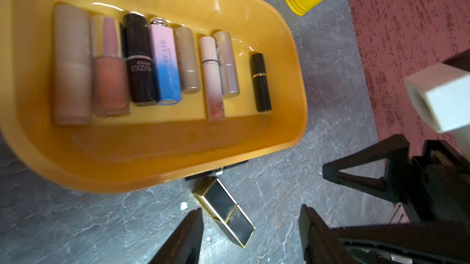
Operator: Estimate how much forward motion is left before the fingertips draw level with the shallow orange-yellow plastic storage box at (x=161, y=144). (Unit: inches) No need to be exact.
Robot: It's 3 in.
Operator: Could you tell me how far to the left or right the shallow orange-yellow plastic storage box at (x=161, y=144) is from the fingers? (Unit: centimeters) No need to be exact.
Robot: About 9 cm to the left.
